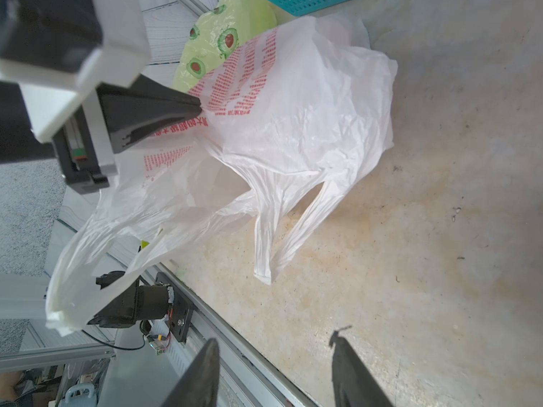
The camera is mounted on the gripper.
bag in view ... Yep
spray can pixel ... Not in this picture
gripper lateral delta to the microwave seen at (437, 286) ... Microwave not found
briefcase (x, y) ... Not visible
